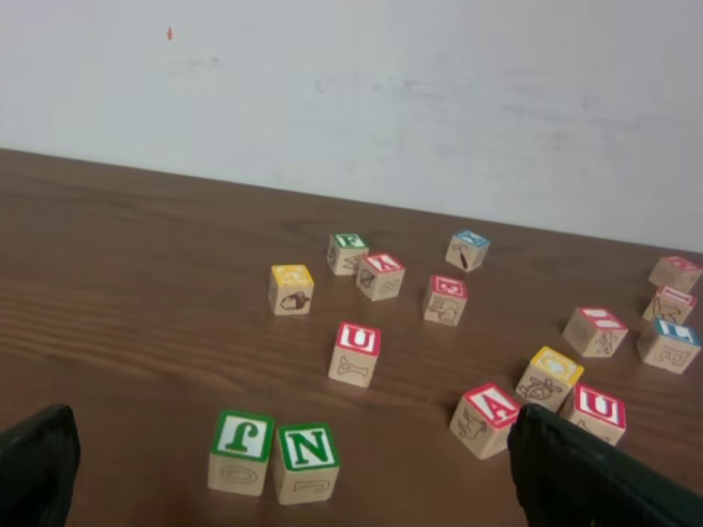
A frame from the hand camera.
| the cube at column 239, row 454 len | 0.042m |
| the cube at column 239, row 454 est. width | 0.029m |
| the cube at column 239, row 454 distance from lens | 0.244m |
